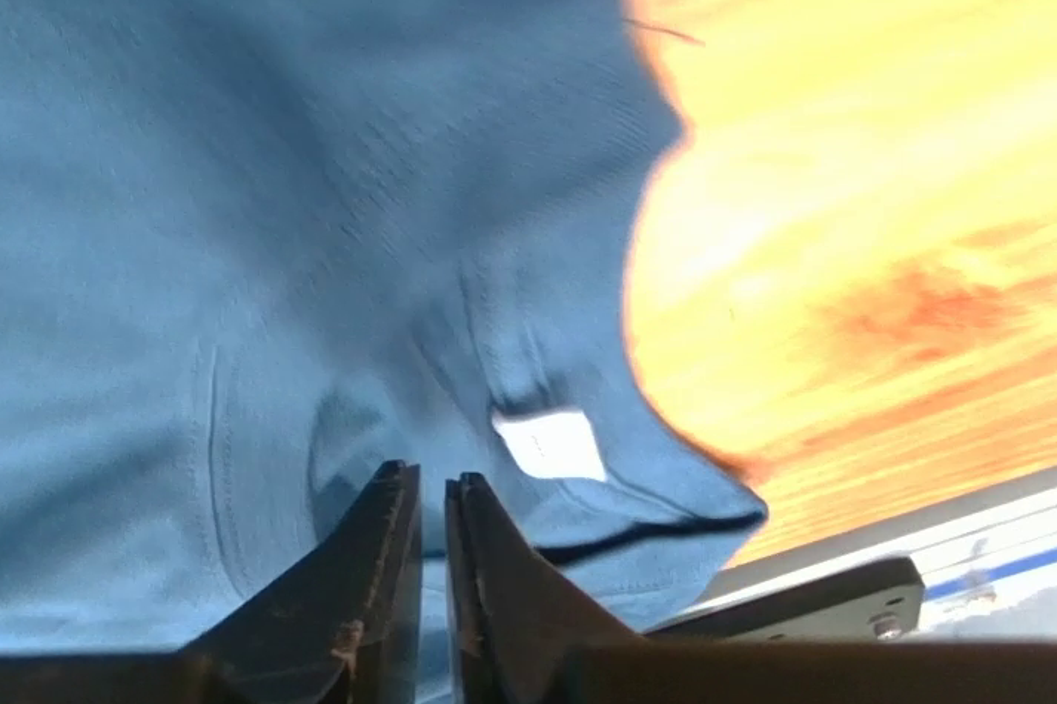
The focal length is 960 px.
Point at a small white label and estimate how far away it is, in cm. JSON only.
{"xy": [546, 437], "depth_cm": 19.9}
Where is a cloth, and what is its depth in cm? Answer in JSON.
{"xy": [71, 166], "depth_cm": 12.1}
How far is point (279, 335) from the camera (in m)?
0.158
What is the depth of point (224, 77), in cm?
11.5
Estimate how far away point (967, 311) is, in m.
0.191
